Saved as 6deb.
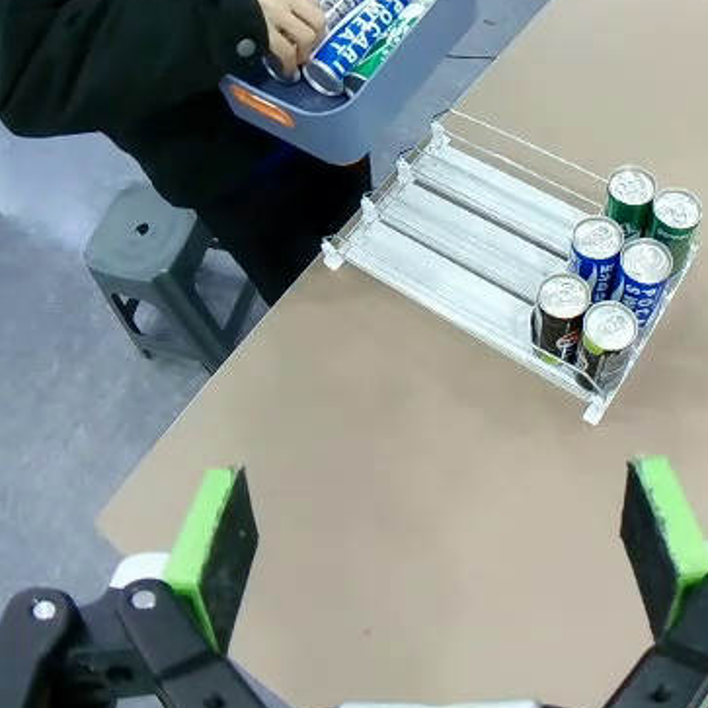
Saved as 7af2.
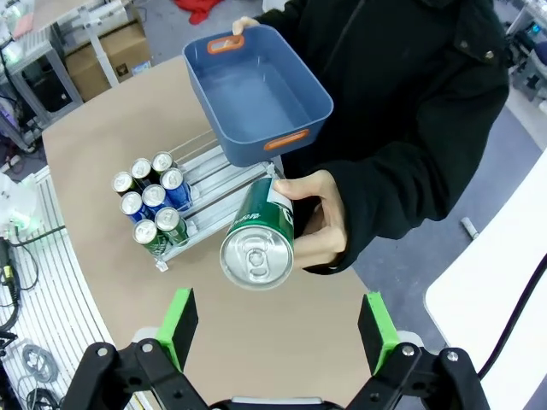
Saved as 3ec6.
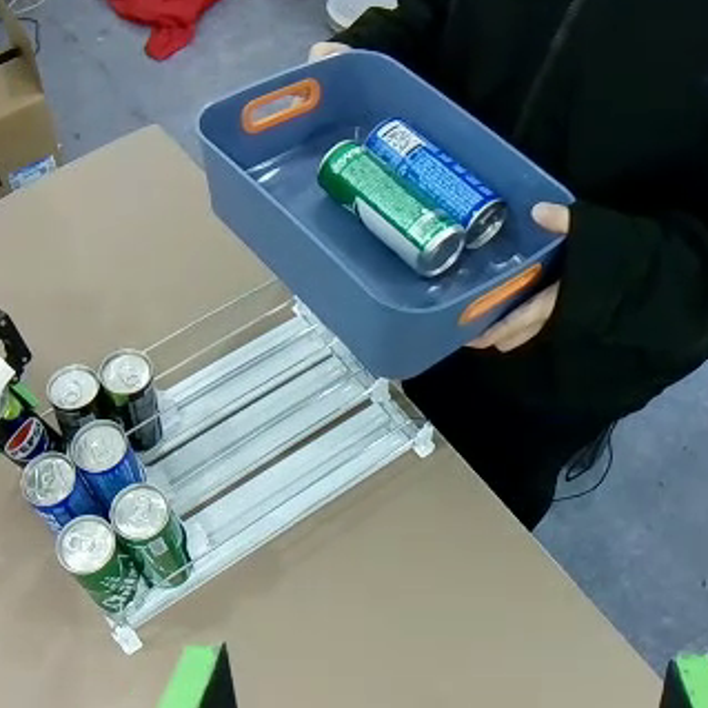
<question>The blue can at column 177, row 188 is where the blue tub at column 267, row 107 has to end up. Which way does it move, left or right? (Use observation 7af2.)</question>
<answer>left</answer>
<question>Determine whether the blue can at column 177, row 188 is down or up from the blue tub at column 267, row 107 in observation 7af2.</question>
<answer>down</answer>
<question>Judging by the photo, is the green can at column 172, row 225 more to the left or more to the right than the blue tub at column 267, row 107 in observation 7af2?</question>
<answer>left</answer>
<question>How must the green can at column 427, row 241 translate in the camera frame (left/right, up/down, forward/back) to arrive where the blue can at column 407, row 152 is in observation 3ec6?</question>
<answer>left by 17 millimetres; up by 88 millimetres; forward by 31 millimetres</answer>
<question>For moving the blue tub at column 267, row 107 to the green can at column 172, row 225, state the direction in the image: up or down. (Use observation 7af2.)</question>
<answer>down</answer>
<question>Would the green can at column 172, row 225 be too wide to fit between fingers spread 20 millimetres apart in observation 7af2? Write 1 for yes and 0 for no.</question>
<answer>1</answer>
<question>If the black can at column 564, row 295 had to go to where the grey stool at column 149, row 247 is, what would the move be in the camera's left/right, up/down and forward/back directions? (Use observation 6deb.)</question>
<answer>left by 774 millimetres; up by 58 millimetres; forward by 824 millimetres</answer>
